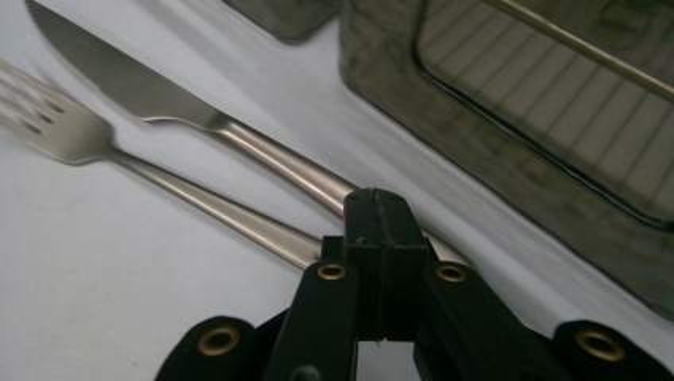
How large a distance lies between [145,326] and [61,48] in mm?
138

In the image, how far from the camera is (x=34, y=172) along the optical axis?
0.130 m

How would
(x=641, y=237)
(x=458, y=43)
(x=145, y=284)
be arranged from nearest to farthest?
(x=641, y=237) → (x=145, y=284) → (x=458, y=43)

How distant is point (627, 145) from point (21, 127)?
0.786 ft

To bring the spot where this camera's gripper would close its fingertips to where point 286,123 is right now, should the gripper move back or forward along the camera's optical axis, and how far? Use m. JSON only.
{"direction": "forward", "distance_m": 0.026}

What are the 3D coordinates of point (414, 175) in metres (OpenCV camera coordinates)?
(0.029, -0.006, 0.128)

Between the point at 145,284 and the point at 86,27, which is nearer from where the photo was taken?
the point at 145,284

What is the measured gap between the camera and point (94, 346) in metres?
0.104

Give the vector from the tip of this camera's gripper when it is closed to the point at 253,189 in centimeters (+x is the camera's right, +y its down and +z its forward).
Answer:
(-3.9, -0.9, 1.3)

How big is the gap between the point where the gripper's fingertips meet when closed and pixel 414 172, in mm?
30

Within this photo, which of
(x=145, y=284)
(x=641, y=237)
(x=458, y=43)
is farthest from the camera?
(x=458, y=43)

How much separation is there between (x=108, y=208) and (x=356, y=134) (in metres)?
0.095

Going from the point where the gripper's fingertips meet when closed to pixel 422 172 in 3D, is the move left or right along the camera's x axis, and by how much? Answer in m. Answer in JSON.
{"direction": "right", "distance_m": 0.023}

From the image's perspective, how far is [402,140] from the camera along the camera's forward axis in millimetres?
134

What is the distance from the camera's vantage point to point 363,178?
127mm

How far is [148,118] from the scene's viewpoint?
0.140m

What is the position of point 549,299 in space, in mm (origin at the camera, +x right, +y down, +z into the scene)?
(67, 34, 108)

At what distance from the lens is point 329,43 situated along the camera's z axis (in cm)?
15.7

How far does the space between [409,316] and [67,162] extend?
0.451 feet

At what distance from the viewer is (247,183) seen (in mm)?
127

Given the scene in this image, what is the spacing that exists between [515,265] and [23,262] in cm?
16.4

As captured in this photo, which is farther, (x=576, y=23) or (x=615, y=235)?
(x=576, y=23)

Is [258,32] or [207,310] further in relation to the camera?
[258,32]

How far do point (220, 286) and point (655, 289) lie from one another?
13.0 centimetres

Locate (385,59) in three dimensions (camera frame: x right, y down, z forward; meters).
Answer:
(0.016, -0.044, 0.113)

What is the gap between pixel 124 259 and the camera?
0.377 feet

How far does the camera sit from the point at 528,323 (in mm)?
105
